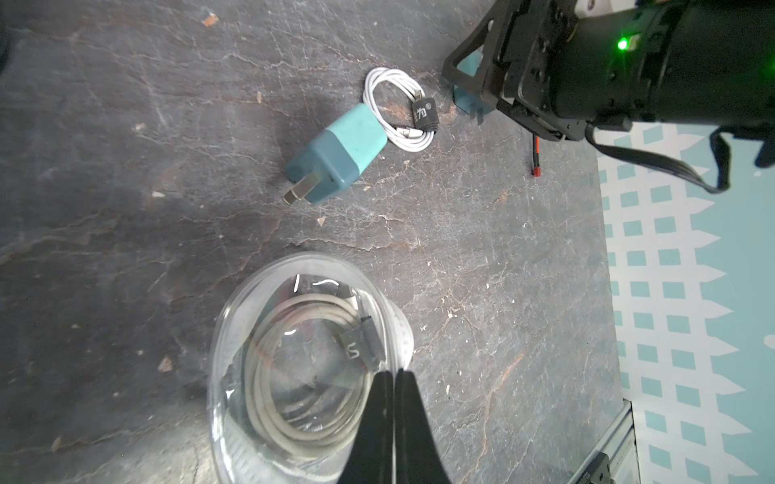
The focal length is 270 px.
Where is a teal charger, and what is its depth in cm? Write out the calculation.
Pixel: (335, 158)
Endpoints: (287, 203), (377, 120)
Size in pixels = √((377 − 287)² + (203 − 120)²) = 122 px
Physical size ≈ 6.5 cm
Depth = focal length × physical size ÷ size in pixels = 270 × 6.5 ÷ 122 = 14.4 cm
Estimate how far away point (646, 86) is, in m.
0.139
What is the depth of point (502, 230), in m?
0.306
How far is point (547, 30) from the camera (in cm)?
16.6
